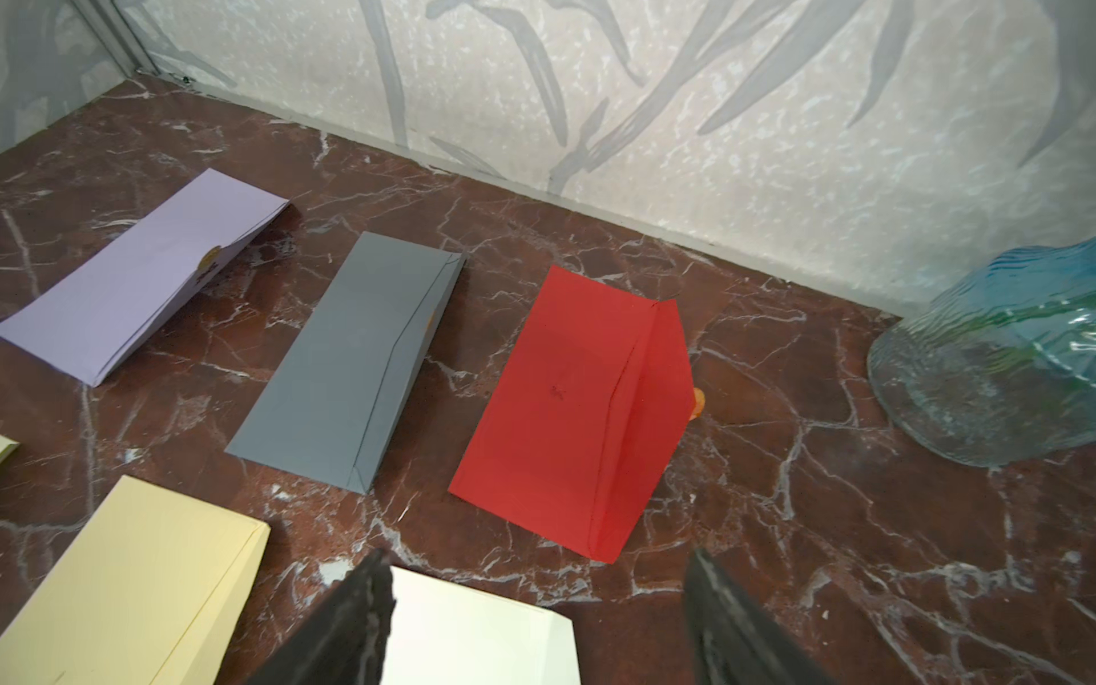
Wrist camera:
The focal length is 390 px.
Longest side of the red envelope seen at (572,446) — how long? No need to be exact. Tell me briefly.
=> 22 centimetres or so.
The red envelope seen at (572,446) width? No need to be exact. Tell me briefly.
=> I'd put it at 14 centimetres.
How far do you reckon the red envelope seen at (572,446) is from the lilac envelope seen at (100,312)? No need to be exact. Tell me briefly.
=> The distance is about 41 centimetres.
